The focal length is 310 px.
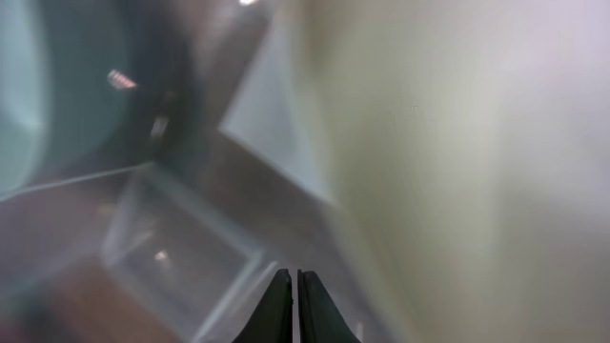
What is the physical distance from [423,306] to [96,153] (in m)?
0.164

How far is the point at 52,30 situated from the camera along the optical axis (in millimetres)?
137

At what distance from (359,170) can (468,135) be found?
3.8 cm

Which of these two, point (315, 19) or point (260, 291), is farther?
point (260, 291)

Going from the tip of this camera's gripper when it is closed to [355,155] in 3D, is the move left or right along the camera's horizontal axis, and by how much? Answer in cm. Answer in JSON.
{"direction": "right", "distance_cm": 2.0}

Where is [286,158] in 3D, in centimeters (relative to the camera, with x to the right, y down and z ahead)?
(-0.6, -0.5, 12.3)

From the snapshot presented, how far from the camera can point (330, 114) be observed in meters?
0.112

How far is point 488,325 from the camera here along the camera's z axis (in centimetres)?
11.8

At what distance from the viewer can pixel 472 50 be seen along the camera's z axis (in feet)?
0.309

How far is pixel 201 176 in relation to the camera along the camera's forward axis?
137mm

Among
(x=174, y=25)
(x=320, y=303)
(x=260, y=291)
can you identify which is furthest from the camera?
(x=260, y=291)

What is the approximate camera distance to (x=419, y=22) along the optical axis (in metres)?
0.096

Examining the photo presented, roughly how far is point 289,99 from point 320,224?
51 millimetres

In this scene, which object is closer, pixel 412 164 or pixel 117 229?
pixel 412 164

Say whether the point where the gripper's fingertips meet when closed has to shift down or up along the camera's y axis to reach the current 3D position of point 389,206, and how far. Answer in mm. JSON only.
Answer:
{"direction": "up", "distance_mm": 21}

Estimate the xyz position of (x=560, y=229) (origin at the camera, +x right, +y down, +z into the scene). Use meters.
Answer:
(0.085, 0.019, 0.101)

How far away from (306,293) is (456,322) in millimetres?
82

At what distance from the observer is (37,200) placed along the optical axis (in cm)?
17.3

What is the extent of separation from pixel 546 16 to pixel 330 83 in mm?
65

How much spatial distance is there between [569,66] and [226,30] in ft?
0.364

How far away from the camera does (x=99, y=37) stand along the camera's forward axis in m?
0.131

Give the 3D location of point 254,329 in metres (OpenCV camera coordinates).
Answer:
(-0.009, 0.030, 0.059)

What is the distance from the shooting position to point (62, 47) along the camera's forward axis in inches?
5.43

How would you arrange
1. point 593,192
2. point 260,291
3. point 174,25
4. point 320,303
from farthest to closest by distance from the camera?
1. point 260,291
2. point 174,25
3. point 593,192
4. point 320,303

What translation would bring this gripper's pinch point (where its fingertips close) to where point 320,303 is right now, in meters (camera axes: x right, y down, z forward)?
(0.004, -0.005, -0.026)

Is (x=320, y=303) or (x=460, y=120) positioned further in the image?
(x=460, y=120)

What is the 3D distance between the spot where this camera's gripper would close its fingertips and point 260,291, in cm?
5.9
